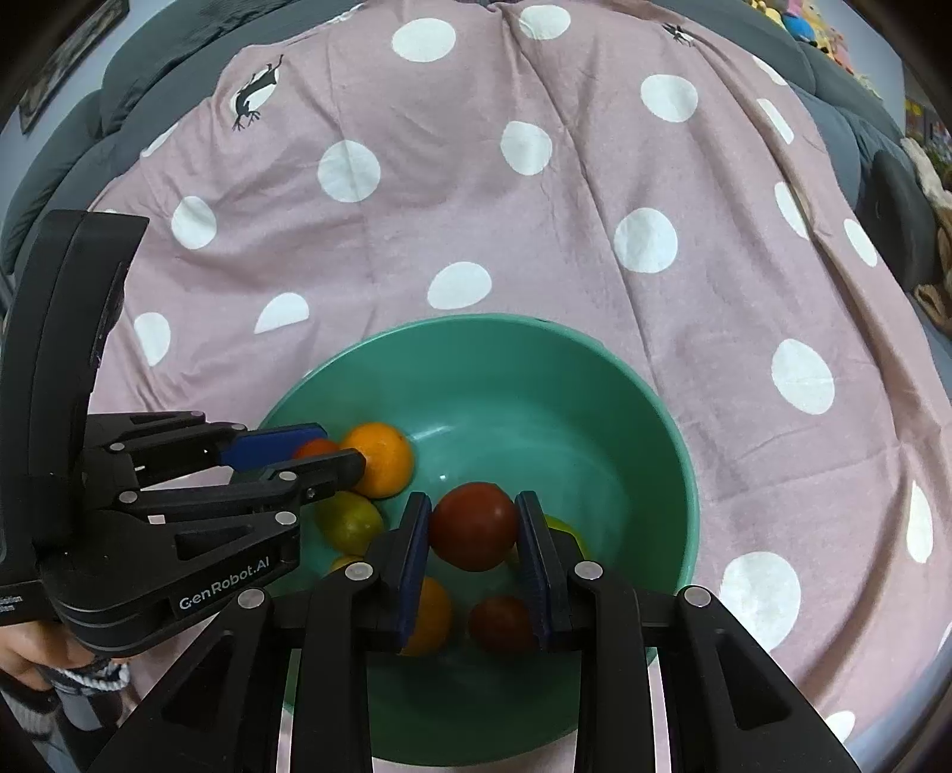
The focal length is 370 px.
For the red tomato seen at (474, 524), the width is 28 millimetres.
The orange seen at (388, 455) and the red tomato seen at (474, 524) are 103 millimetres apart.
The camera is separated from the red tomato seen at (474, 524) by 110 millimetres.
From the lens, the green bowl seen at (520, 404) is about 218 millimetres away.
